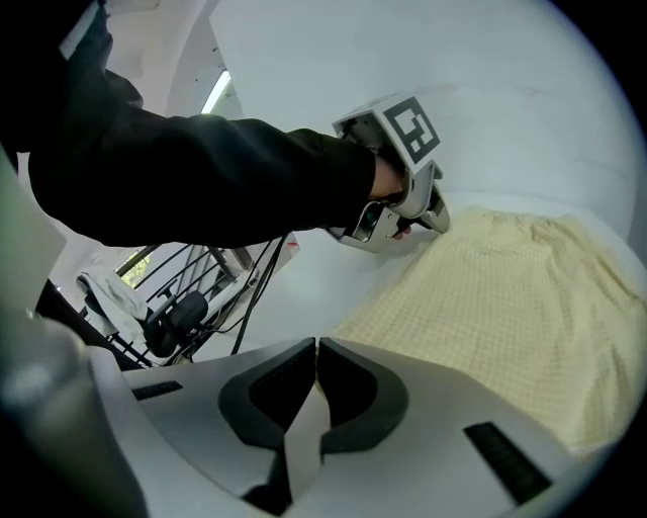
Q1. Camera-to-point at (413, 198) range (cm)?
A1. 12 cm

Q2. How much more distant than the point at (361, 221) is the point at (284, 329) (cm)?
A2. 4 cm

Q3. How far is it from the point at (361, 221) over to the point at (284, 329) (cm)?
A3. 17 cm

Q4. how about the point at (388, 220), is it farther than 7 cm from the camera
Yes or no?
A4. Yes

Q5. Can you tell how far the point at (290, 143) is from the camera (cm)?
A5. 9 cm

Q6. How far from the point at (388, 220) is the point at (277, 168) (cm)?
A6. 12 cm

